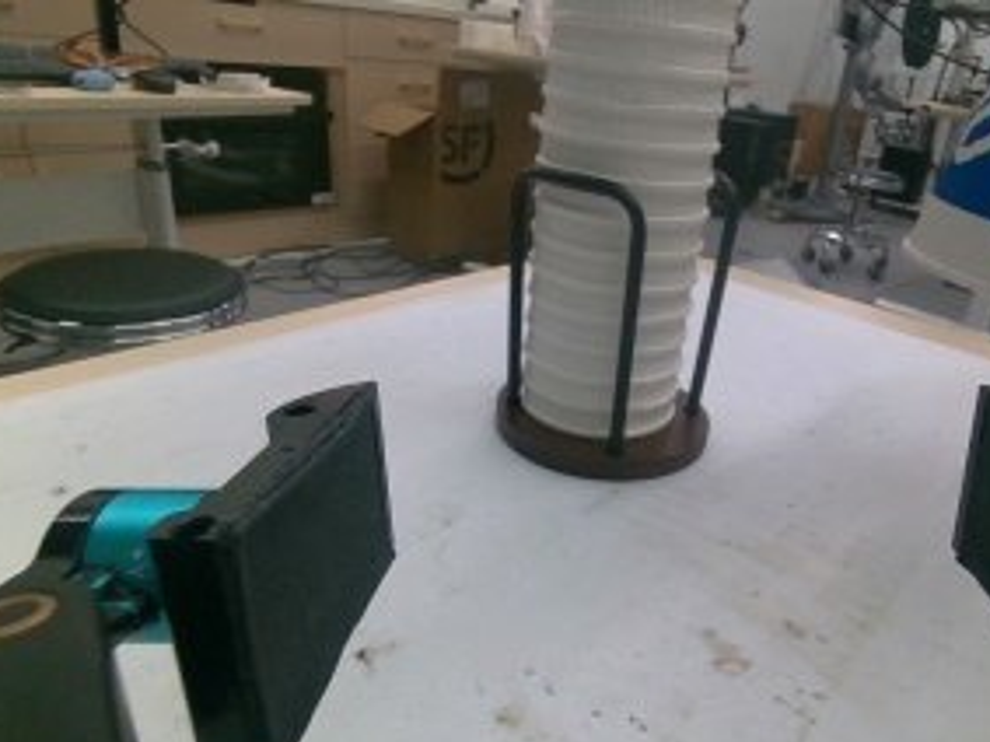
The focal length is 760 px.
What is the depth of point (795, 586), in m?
0.292
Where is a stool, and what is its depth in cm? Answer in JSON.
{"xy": [113, 295], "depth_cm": 104.0}
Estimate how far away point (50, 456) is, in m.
0.313
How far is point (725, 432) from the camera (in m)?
0.403
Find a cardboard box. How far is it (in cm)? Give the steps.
Pixel: (463, 145)
Endpoints: (453, 68), (453, 257)
Span in pixels = 257 - 68 = 189 px
Physical span ≈ 60.6 cm
Distance from the camera = focal length × physical span / span in pixels = 760 × 60.6 / 189 = 243.7 cm
